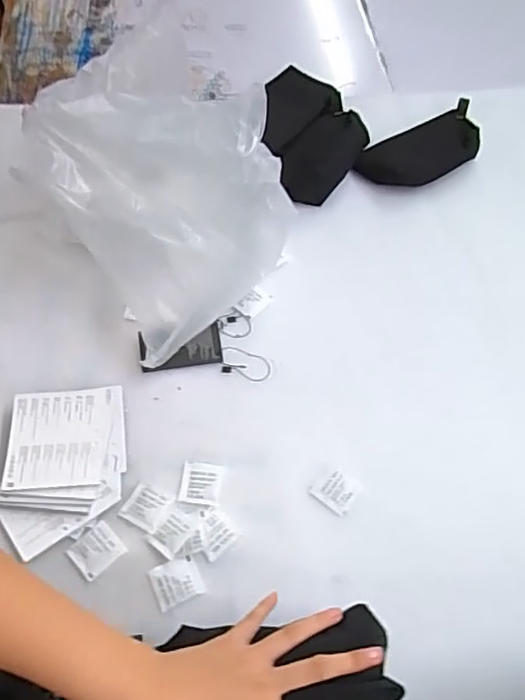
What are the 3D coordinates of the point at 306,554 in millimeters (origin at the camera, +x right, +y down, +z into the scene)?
(43, 198, 559)

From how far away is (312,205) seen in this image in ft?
2.625

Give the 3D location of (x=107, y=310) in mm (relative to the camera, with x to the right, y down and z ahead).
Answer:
(-181, -45, 702)

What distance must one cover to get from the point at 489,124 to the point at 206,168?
1.776 feet

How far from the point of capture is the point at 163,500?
570 millimetres

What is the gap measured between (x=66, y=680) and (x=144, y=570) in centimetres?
19.1

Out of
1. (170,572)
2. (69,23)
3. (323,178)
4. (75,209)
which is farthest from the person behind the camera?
(69,23)

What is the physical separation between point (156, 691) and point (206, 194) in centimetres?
43.5

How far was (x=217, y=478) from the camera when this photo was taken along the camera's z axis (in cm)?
58.3

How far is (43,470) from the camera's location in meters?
0.560

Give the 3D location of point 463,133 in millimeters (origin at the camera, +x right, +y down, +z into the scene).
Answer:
(296, -316, 868)

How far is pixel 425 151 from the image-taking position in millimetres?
847

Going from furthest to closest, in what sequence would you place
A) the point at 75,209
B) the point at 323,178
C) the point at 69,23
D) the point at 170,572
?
the point at 69,23
the point at 323,178
the point at 75,209
the point at 170,572

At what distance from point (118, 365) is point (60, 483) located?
16.0cm

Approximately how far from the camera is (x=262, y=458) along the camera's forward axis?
60.4 cm

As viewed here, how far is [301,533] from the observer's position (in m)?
0.568

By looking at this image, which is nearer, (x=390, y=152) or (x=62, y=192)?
(x=62, y=192)

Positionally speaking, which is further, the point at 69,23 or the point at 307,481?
the point at 69,23

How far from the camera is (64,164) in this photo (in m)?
0.591

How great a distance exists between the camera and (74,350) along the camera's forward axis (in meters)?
0.691

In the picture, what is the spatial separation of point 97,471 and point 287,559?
200 millimetres

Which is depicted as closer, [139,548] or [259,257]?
[139,548]

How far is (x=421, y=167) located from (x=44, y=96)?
0.495 meters
